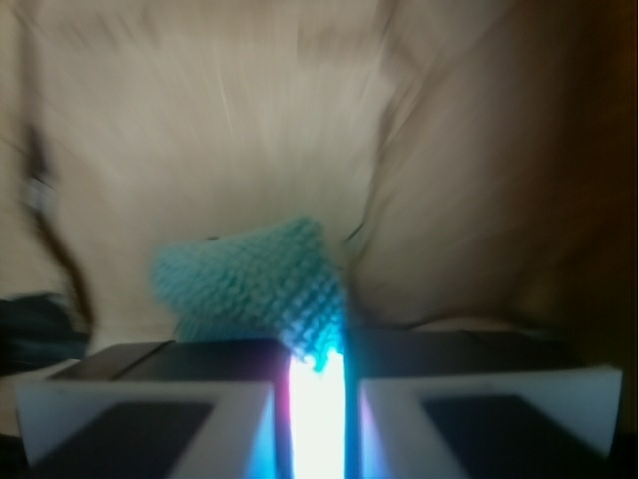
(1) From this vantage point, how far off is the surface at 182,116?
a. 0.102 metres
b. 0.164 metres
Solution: a
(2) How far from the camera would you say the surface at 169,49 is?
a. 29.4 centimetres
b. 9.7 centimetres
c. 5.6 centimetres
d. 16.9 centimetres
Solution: b
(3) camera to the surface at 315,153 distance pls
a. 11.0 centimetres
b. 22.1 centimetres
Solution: a
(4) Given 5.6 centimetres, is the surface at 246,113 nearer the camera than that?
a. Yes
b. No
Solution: b
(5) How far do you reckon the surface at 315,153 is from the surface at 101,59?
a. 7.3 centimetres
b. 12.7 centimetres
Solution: a
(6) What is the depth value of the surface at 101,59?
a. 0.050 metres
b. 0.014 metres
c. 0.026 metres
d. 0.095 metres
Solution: d
